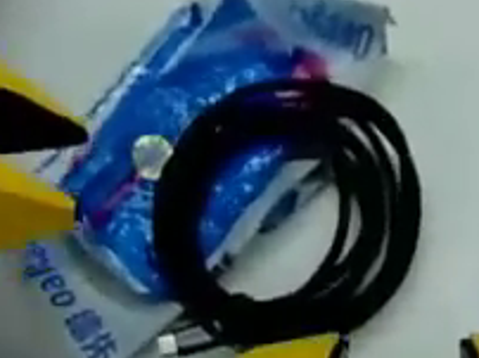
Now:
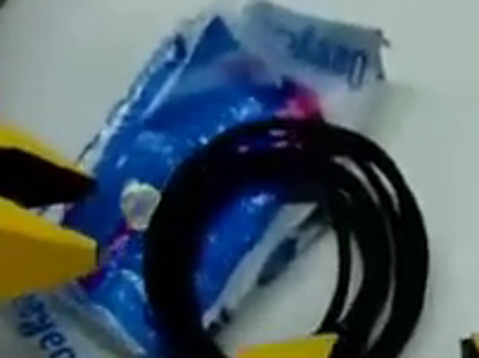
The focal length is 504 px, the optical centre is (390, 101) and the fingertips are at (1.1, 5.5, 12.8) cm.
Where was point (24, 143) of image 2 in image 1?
[17, 85]
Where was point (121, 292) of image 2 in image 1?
[126, 235]
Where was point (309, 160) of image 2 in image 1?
[315, 119]
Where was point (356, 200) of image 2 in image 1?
[359, 158]
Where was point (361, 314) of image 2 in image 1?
[358, 257]
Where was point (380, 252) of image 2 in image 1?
[376, 206]
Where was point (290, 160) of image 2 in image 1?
[297, 119]
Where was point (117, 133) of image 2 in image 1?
[131, 90]
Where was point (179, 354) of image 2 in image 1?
[181, 296]
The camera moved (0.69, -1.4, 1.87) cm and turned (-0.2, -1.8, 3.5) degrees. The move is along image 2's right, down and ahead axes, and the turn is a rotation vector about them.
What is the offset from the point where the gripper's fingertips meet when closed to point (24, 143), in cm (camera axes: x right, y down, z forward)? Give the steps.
In image 1: (17, 85)
Lens distortion: too large to triangulate
Depth ≈ 14.6 cm
Right of the camera ≈ -13.2 cm
Down from the camera ≈ 1.5 cm
Offset = (right, down, depth) - fingertips = (-13.2, 1.5, 14.6) - (1.1, 5.5, 12.8) = (-14.3, -4.0, 1.8) cm
Between the fingers? no
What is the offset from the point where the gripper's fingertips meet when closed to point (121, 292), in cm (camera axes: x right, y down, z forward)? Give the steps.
In image 1: (126, 235)
Lens distortion: too large to triangulate
Depth ≈ 16.8 cm
Right of the camera ≈ -10.6 cm
Down from the camera ≈ 7.6 cm
Offset = (right, down, depth) - fingertips = (-10.6, 7.6, 16.8) - (1.1, 5.5, 12.8) = (-11.7, 2.1, 4.0) cm
Between the fingers? no
